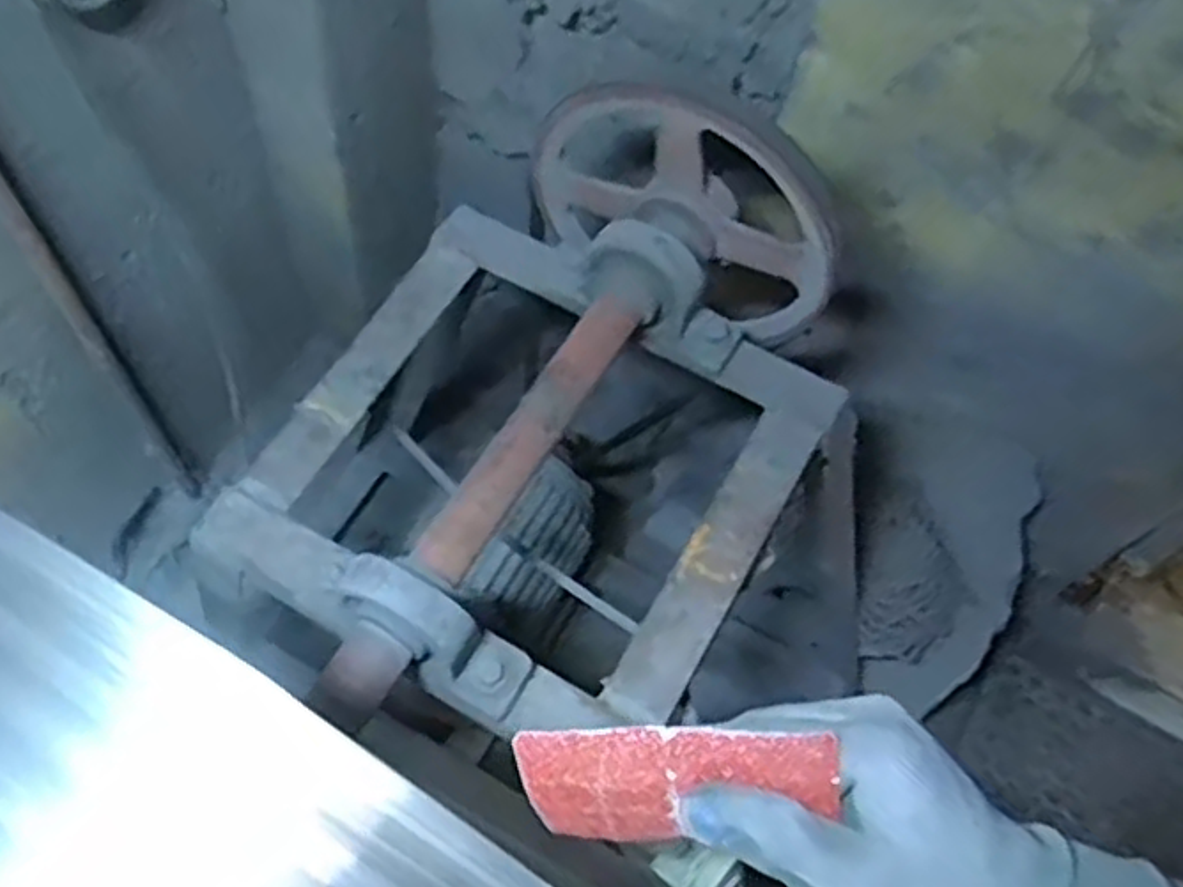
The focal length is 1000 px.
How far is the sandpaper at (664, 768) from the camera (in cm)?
36.2
